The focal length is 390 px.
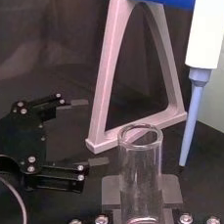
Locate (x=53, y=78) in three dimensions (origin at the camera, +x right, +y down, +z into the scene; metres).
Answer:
(-0.119, -0.068, 0.778)

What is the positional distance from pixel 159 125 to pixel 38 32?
35.8cm

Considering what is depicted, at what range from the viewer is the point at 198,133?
0.57m

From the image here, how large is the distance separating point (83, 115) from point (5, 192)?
0.20 meters

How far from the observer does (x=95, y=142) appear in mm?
531

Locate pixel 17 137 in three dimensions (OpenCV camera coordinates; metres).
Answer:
(-0.085, 0.022, 0.351)

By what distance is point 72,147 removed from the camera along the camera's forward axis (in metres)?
0.55

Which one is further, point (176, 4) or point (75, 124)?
point (75, 124)

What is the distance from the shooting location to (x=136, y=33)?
89.4 centimetres

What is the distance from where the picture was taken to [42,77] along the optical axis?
0.79 meters

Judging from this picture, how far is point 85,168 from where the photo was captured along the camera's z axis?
13.79 inches

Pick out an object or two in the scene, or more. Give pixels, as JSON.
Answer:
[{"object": "test tube", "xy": [140, 186]}]

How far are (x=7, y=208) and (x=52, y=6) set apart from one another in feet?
1.57

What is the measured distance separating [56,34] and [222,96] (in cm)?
42.5

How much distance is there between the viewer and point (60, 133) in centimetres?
58.0

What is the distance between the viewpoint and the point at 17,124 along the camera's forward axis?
1.184 feet

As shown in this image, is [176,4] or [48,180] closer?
[48,180]

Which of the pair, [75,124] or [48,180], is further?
[75,124]
